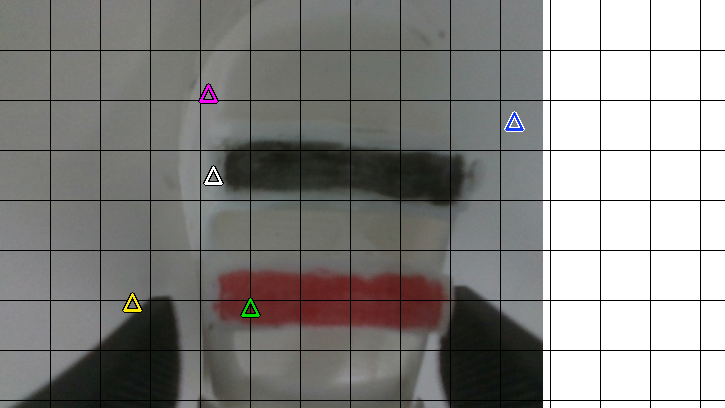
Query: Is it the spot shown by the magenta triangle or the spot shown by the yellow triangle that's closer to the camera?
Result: That would be the spot shown by the magenta triangle.
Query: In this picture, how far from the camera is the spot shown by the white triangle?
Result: It's 9.4 cm away.
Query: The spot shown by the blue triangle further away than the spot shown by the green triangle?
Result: yep
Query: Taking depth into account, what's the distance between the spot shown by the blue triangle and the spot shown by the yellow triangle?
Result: About 11.0 cm apart.
